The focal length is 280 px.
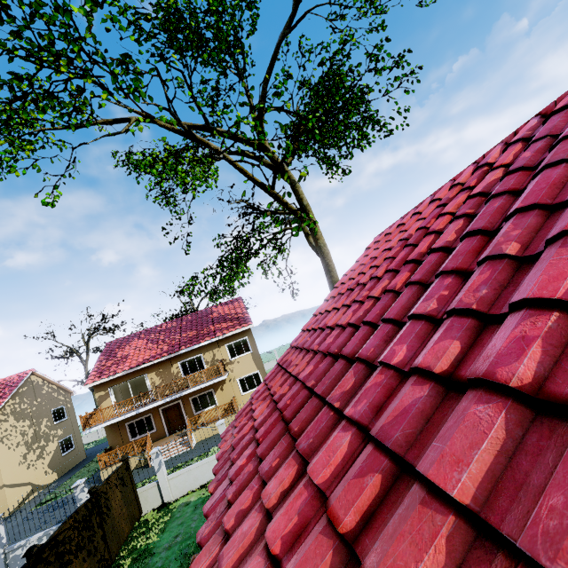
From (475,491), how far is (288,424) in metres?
2.57

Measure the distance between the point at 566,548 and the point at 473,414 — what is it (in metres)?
0.56

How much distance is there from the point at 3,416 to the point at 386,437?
104ft

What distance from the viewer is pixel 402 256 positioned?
4.05 m

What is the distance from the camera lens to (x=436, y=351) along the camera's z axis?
5.89 ft

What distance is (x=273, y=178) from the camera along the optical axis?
62.5ft

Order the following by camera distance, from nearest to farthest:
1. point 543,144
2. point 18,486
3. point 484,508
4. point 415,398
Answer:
point 484,508 → point 415,398 → point 543,144 → point 18,486

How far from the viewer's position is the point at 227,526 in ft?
8.85

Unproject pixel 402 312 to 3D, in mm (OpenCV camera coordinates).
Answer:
(1155, 281, 2768)

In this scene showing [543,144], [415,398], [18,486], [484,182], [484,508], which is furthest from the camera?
[18,486]

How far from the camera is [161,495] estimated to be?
12.9 meters

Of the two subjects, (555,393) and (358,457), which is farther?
(358,457)

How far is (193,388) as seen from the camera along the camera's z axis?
20469 millimetres

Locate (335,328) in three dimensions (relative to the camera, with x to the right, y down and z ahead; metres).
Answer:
(0.79, 0.69, 4.34)

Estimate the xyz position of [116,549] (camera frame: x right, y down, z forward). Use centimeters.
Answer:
(-606, 962, 1028)

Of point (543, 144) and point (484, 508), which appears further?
point (543, 144)

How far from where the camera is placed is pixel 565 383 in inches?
43.6

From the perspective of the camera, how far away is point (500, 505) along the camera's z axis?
1009 mm

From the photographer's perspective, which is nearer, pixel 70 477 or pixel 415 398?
pixel 415 398

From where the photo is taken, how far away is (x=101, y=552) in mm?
9523

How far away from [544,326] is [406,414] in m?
0.82

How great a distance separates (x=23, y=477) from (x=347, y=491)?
32167 mm

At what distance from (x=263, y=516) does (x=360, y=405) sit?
1244 mm
